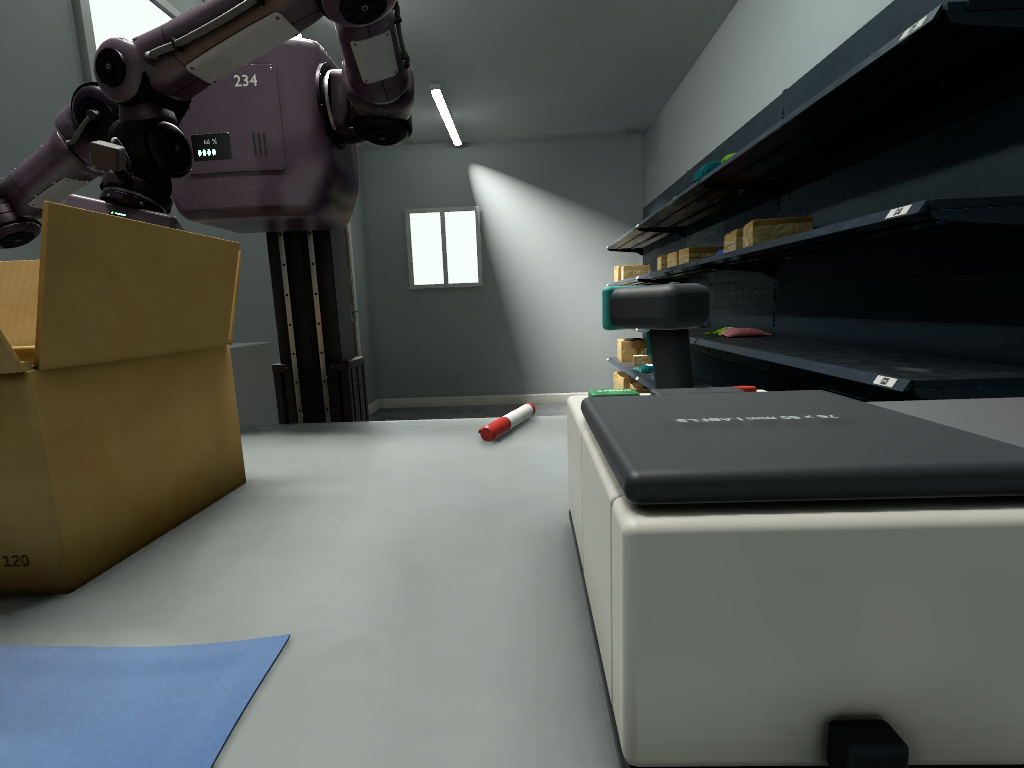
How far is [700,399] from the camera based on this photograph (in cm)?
22.9

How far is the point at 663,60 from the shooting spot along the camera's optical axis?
3.367 metres

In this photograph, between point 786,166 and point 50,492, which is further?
point 786,166

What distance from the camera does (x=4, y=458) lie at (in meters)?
0.254

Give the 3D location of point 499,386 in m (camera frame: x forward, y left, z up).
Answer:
(5.241, 0.131, -0.026)

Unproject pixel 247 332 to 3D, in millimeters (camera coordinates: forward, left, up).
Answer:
(2866, 1519, 296)

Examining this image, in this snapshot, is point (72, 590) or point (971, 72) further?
point (971, 72)

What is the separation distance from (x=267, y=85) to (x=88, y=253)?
2.183ft

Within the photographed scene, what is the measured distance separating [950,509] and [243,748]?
226 millimetres

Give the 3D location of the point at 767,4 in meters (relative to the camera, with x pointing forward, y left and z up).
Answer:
(2.404, -1.231, 1.828)

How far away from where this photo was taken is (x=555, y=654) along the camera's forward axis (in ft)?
0.676

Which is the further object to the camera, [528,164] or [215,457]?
[528,164]

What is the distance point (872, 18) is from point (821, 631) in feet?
7.265

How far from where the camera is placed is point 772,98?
7.825ft

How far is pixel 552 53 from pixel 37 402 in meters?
3.692

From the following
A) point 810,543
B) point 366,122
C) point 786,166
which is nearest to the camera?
point 810,543

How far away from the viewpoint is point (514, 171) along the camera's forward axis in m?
4.903

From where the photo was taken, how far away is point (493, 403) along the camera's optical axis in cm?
525.6

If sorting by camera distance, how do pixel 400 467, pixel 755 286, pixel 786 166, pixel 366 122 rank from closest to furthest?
pixel 400 467 → pixel 366 122 → pixel 786 166 → pixel 755 286

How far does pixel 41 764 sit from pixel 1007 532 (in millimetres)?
294

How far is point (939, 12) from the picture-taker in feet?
3.077

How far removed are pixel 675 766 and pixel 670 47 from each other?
3.926 meters

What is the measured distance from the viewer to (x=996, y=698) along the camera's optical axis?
0.133 meters
